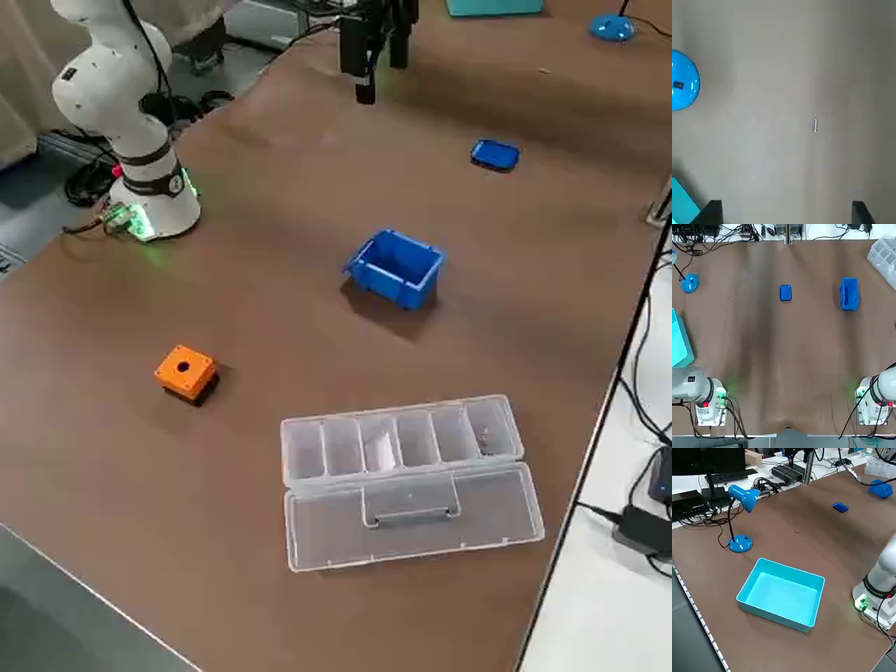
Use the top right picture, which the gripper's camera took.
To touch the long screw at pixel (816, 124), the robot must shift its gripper 39 millimetres to the right, 16 millimetres up and 404 millimetres forward.
